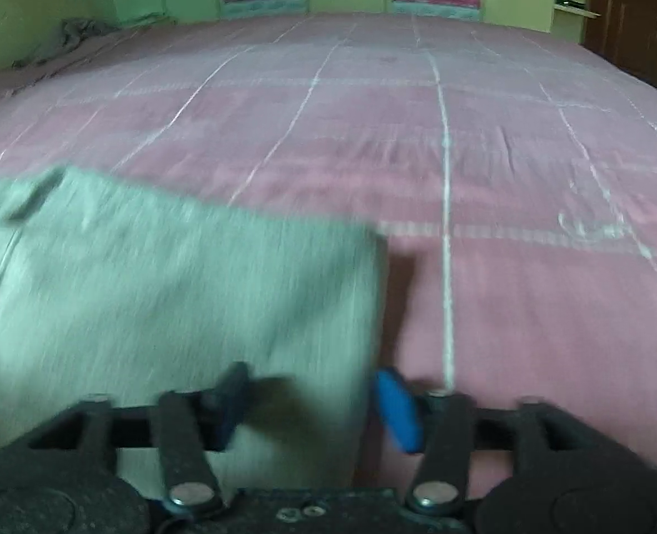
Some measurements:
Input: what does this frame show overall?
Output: A black gripper with blue-tipped fingers is at the edge of a folded light green cloth lying on a pink checked bed cover.
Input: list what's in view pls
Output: bed with a cover, folded green cloth, gripper jaws, crumpled dark cloth, walls, brown wooden door or panel
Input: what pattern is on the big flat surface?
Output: It has pale lines crossing it in a large check pattern.
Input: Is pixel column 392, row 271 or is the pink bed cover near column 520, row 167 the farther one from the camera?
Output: The pink bed cover near column 520, row 167.
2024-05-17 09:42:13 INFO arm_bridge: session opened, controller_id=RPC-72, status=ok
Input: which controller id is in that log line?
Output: The controller id is RPC-72.
